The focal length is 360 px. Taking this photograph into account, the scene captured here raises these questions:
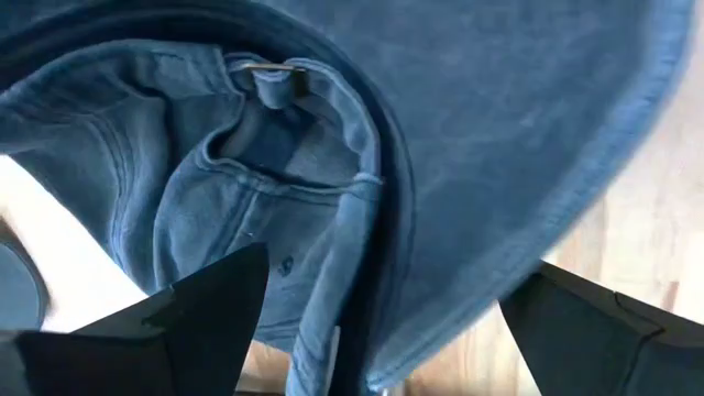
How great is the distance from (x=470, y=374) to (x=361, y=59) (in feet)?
0.52

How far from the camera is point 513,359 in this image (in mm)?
168

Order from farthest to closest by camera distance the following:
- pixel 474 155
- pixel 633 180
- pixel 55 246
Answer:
pixel 55 246 → pixel 633 180 → pixel 474 155

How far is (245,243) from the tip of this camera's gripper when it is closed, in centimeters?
5.9

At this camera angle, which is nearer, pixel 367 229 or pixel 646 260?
pixel 367 229

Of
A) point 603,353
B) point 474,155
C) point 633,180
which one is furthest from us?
point 633,180

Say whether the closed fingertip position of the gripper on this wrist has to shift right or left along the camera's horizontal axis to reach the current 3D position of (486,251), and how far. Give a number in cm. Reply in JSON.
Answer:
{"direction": "right", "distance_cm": 2.4}

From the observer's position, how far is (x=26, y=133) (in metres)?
0.13

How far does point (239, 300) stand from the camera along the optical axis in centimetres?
8.3

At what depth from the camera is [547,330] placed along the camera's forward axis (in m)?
0.08

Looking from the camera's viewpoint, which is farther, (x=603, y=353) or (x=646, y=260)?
(x=646, y=260)

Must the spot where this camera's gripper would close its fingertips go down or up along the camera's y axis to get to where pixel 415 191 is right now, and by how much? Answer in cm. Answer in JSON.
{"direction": "up", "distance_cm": 2.2}

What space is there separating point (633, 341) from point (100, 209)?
0.578 ft

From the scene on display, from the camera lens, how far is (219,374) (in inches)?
2.97

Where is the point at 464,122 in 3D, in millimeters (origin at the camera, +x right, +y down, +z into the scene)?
(29, -21, 95)

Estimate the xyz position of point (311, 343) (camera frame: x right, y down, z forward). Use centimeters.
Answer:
(-1.3, 4.5, 11.2)

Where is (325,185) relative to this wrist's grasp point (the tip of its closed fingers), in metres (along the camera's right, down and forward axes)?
(-0.021, -0.025, 0.017)

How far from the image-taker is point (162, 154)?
13.2cm

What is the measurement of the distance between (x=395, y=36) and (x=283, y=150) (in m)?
0.05

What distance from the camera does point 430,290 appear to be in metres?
0.10

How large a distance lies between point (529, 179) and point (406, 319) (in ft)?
0.16

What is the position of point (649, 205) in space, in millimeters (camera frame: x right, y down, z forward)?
(106, 1, 127)

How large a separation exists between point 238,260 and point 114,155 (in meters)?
0.09

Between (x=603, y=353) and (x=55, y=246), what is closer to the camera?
(x=603, y=353)

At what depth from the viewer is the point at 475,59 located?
0.09 meters

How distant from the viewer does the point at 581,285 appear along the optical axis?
78 mm
